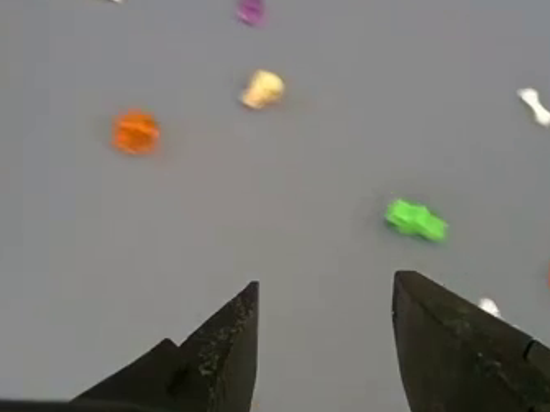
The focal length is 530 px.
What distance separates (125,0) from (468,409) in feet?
1.012

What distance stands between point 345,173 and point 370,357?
102mm

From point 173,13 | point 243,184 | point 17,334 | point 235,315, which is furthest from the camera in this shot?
point 173,13

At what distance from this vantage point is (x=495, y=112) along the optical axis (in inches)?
13.33

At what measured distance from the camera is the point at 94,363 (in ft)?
0.828

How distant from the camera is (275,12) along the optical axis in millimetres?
332

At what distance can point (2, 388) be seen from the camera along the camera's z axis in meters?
0.242

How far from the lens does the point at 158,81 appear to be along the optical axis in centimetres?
30.4

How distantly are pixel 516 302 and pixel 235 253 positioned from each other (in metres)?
0.160

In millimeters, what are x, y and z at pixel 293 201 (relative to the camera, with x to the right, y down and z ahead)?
(10, -3, 296)

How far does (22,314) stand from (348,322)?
16.3 centimetres

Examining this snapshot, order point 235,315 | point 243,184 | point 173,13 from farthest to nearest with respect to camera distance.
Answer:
point 173,13
point 243,184
point 235,315

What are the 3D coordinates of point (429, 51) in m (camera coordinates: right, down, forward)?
(0.099, -0.100, 0.344)

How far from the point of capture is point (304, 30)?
0.332 meters

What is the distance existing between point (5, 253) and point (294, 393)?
16.0 cm

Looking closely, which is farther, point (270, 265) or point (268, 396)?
point (270, 265)

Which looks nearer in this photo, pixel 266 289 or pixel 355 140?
pixel 266 289

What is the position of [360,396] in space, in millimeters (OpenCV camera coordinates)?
(43, 96, 270)

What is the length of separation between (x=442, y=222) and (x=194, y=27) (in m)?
0.185

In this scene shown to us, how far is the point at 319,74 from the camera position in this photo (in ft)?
1.063

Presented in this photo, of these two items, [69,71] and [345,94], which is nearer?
[69,71]

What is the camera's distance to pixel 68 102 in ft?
0.953

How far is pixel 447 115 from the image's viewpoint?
1.087ft
